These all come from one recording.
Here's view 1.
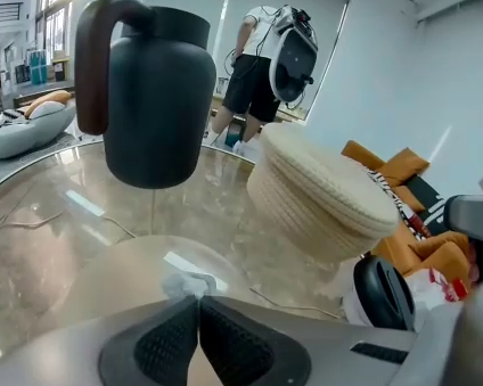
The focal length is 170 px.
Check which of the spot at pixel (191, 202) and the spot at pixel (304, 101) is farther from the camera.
The spot at pixel (304, 101)
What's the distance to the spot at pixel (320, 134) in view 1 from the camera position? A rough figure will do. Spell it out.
Two hundred eighty-one centimetres
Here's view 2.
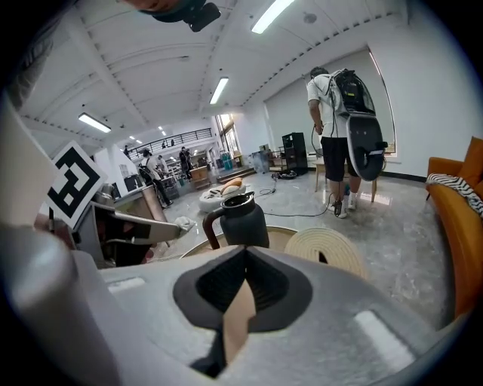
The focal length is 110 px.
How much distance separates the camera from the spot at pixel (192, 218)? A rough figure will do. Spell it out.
One hundred ninety-five centimetres
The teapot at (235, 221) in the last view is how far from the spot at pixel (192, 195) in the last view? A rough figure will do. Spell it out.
Three hundred seventy-seven centimetres
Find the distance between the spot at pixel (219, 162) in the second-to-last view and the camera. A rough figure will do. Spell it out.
Forty-two centimetres
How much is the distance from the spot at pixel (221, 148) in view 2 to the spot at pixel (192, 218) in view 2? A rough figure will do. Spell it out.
Five hundred twenty-three centimetres
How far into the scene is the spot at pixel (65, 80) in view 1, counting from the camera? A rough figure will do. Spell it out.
Two hundred sixty-three centimetres
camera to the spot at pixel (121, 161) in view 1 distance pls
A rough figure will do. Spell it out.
Eighteen centimetres
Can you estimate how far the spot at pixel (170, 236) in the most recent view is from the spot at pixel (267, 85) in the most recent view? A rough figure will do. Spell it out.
Four hundred fifty centimetres
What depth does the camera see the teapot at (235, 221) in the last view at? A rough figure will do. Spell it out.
Twenty-nine centimetres
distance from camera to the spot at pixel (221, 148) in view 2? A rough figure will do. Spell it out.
Six hundred twenty-eight centimetres
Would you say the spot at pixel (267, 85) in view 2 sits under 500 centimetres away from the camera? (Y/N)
Y
